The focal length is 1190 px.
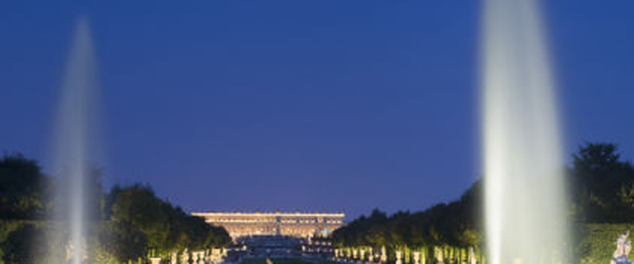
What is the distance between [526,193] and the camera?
38.4 metres

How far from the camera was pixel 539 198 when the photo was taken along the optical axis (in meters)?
48.7

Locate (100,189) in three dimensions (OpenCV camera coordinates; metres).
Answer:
(-11.06, 2.96, 61.61)

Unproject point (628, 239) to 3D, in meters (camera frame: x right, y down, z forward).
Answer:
(14.15, 4.84, 52.92)

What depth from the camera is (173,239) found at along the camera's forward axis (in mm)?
77623

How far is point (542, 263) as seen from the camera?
5347 cm

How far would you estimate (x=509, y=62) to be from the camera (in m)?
35.7

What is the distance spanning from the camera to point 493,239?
127ft

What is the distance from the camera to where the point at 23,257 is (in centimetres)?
5225

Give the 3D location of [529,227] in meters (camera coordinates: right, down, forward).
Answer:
(7.44, 3.32, 41.10)

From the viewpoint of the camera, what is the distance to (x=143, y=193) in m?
67.1

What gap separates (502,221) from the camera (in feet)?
131
